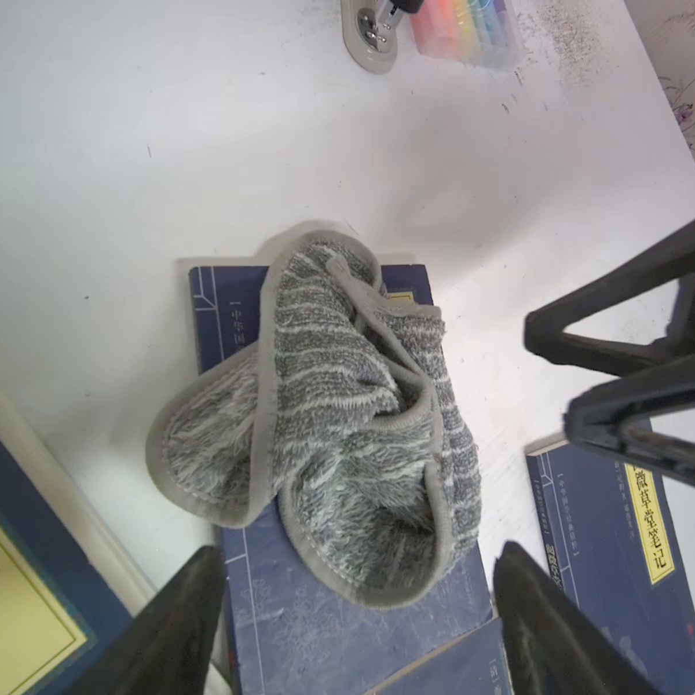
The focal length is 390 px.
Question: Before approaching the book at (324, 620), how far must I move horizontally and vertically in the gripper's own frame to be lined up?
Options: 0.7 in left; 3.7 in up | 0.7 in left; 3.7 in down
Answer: 0.7 in left; 3.7 in down

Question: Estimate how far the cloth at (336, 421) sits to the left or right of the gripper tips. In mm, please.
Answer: 11 mm left.

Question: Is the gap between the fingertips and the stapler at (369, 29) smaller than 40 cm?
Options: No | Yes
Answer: Yes

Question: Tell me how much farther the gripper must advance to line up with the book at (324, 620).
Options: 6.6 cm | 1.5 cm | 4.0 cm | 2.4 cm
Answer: 4.0 cm

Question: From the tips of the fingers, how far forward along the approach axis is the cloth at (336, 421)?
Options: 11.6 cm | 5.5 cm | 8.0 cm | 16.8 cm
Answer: 5.5 cm

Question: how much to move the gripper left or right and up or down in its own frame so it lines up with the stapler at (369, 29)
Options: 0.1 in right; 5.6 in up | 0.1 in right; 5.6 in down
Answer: 0.1 in right; 5.6 in up

